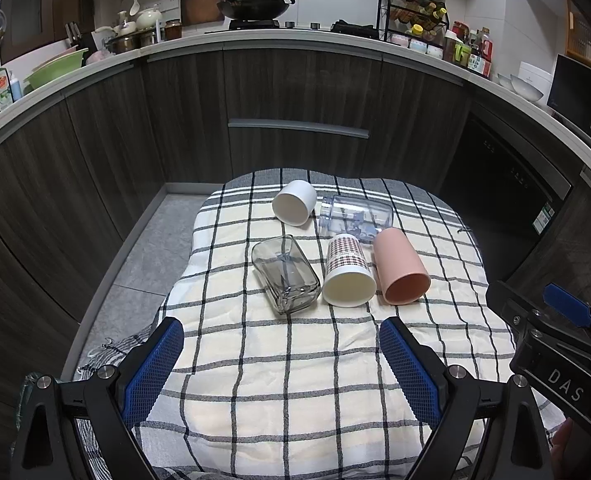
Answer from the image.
[request] So how far away from us is the pink cup in this picture? [m] Just the number.
[reply] 0.319
[request] Locate the checked cloth and estimate the distance from the camera (m).
[reply] x=284, y=382, 0.269 meters
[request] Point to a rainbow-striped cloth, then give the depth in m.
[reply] Not in this picture
[request] How far does the patterned cup lie from the point of view of this shot? [m] Just the number.
[reply] 0.314
[request] Judging by depth only, is the white cup @ x=294, y=208 nearer to the viewer than the surface at x=214, y=67? Answer yes or no.
[reply] Yes
